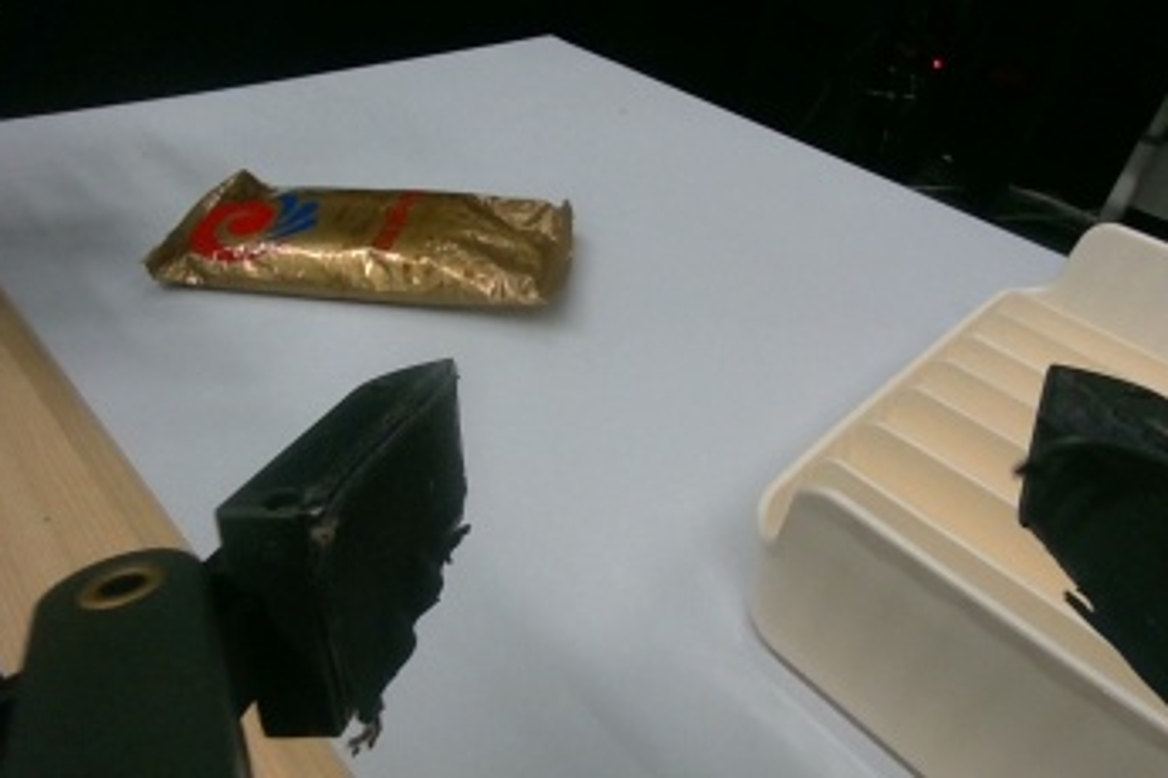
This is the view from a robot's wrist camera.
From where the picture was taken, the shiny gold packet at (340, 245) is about 35.6 centimeters away.
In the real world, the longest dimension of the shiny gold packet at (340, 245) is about 19.4 centimeters.
